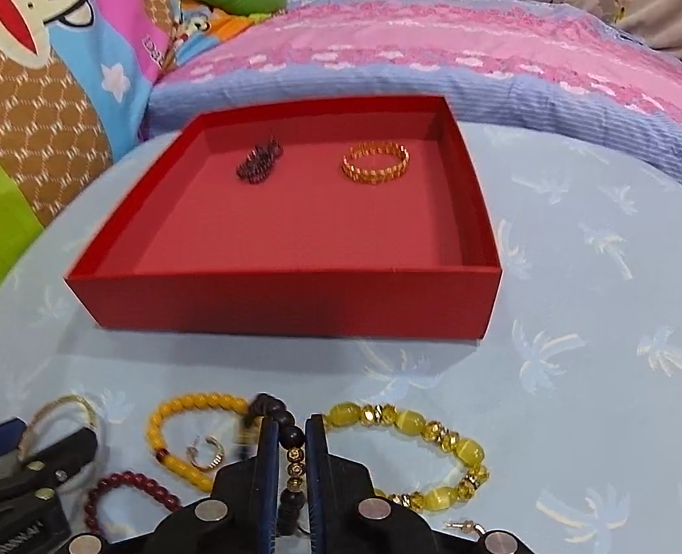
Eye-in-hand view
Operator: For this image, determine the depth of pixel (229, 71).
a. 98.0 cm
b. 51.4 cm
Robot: b
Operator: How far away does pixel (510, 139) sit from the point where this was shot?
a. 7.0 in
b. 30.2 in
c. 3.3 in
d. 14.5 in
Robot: d
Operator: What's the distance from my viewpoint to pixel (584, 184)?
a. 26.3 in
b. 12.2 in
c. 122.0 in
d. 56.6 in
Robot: b
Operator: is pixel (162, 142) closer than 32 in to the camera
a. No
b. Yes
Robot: b
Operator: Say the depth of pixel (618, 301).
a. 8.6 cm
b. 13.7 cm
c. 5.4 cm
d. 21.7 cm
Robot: d
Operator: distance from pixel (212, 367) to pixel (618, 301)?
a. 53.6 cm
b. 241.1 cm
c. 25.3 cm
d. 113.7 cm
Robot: c
